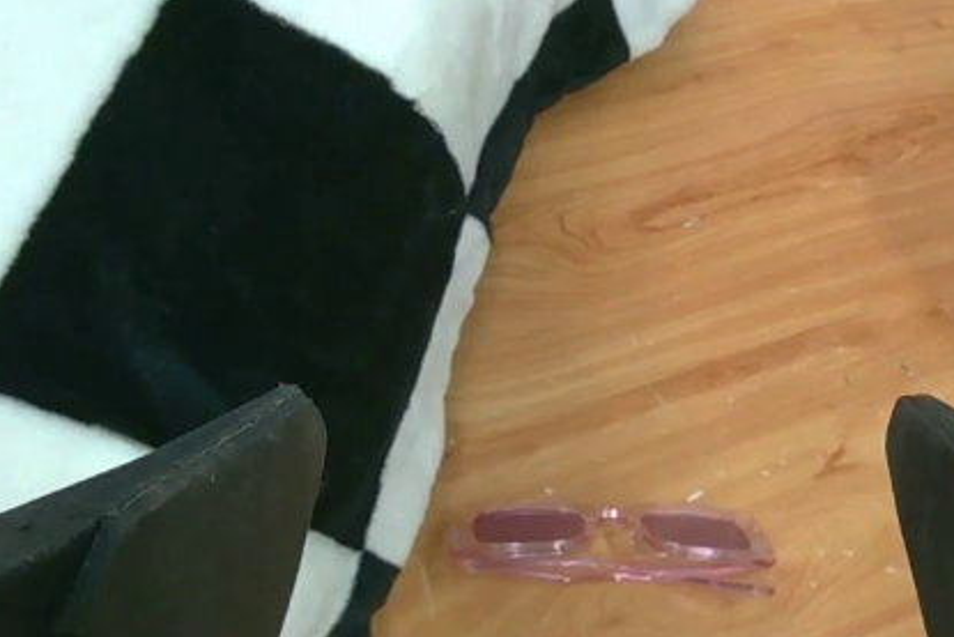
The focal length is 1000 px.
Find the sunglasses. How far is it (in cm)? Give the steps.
Pixel: (608, 541)
Endpoints: (449, 533), (772, 552)
Span in the image = sqrt((772 - 449)**2 + (552 - 533)**2) = 324 px
Physical span ~ 14.4 cm
Depth = focal length * physical span / span in the image = 1000 * 14.4 / 324 = 44.4 cm
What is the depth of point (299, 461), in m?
0.141
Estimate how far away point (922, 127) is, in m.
0.604
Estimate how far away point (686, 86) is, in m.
0.588
